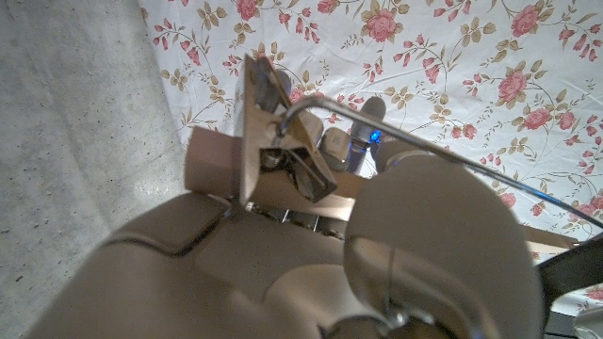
The camera is separated from the surface at (287, 72) by 514 millimeters.
The camera is separated from the surface at (147, 114) by 639 millimeters.
The camera is separated from the surface at (469, 62) by 463 millimeters.
The camera is separated from the surface at (357, 65) by 490 millimeters.
The camera is separated from the surface at (217, 121) by 598 millimeters.
The camera is separated from the surface at (511, 157) by 543 millimeters.
The camera is separated from the surface at (299, 18) by 460 millimeters.
distance from the surface at (469, 62) to the surface at (217, 121) is roughly 634 millimeters
